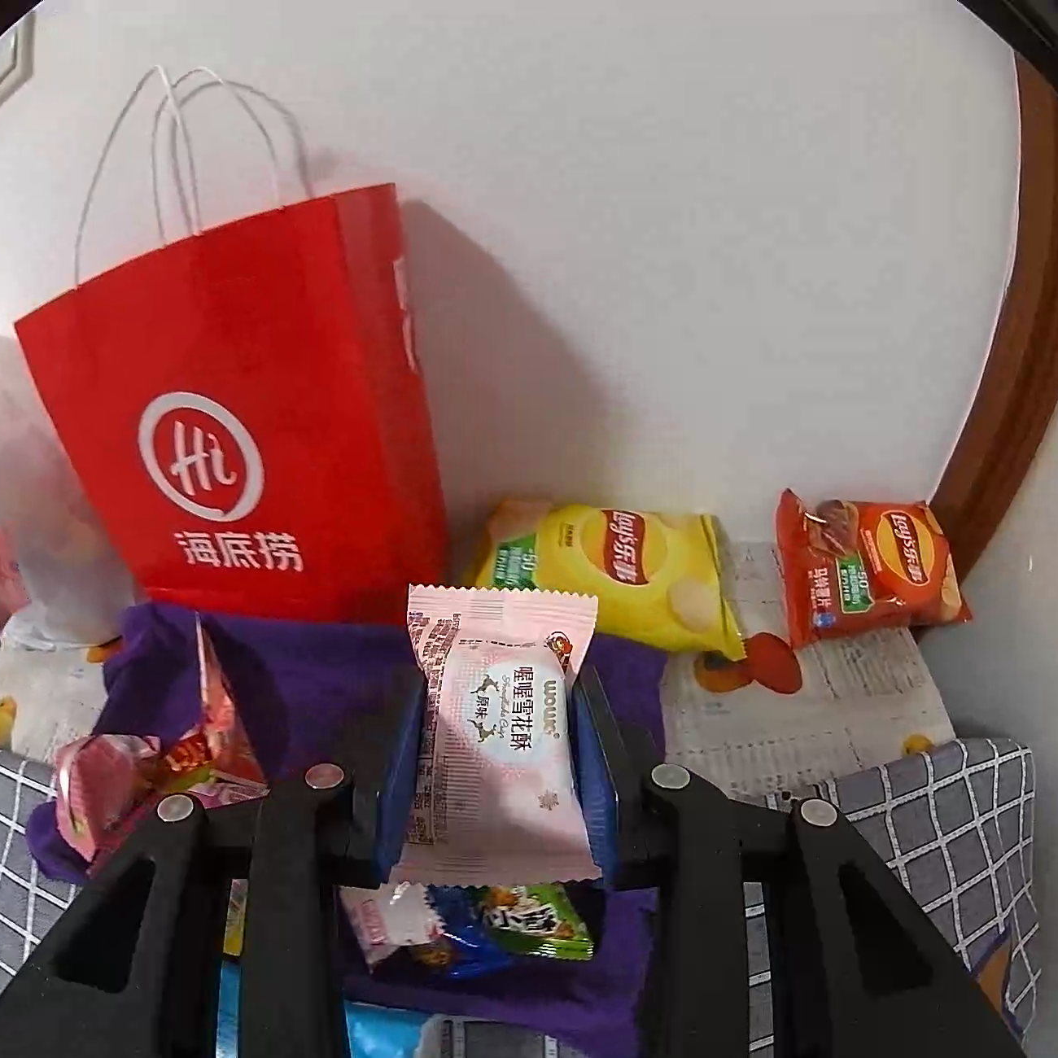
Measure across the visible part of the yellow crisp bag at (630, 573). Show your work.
Actual span ≈ 15.8 cm
Edges: (487, 552), (720, 587)
Span in the image = √((720 − 487)² + (587 − 552)²) = 236 px
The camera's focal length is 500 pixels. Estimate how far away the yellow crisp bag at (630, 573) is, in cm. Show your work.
Depth = focal length × actual span ÷ span in the image = 500 × 15.8 ÷ 236 = 33.5 cm
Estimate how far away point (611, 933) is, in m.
0.170
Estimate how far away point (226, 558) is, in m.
0.284
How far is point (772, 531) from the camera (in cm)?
38.6
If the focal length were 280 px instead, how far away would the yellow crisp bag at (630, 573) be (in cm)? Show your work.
Depth = focal length × actual span ÷ span in the image = 280 × 15.8 ÷ 236 = 18.7 cm
